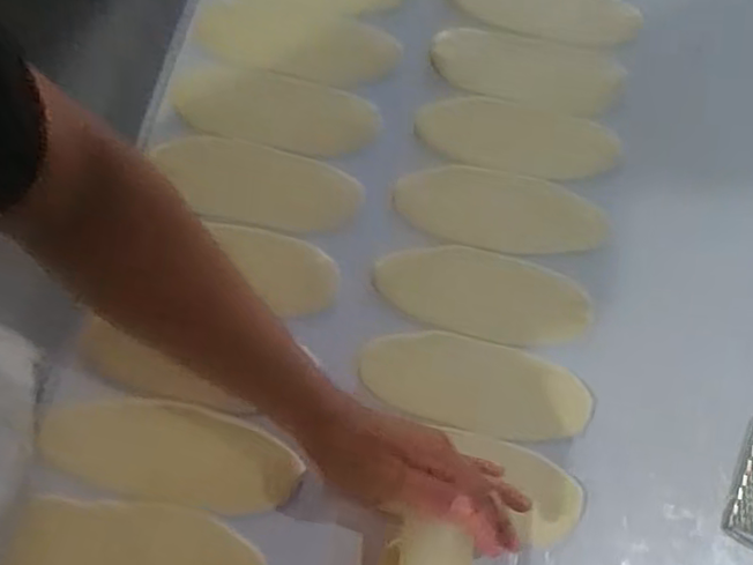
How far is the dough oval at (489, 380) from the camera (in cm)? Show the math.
Endpoints: (359, 359), (592, 415)
Actual size: about 19.3 cm
Size in the image = sqrt((592 - 359)^2 + (415 - 359)^2) = 240 px
Focal length: about 740 px
Depth = focal length * actual size / size in the image = 740 * 19.3 / 240 = 59.5 cm
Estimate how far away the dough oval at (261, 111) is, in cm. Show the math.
Endpoints: (175, 88), (377, 132)
Actual size: about 18.6 cm
Size in the image = sqrt((377 - 175)^2 + (132 - 88)^2) = 207 px
Depth = focal length * actual size / size in the image = 740 * 18.6 / 207 = 66.5 cm
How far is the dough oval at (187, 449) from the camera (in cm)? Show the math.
Endpoints: (39, 428), (303, 476)
Actual size: about 20.3 cm
Size in the image = sqrt((303 - 39)^2 + (476 - 428)^2) = 268 px
Depth = focal length * actual size / size in the image = 740 * 20.3 / 268 = 56.1 cm
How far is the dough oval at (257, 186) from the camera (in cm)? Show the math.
Endpoints: (151, 159), (363, 195)
Actual size: about 18.6 cm
Size in the image = sqrt((363 - 151)^2 + (195 - 159)^2) = 215 px
Depth = focal length * actual size / size in the image = 740 * 18.6 / 215 = 64.0 cm
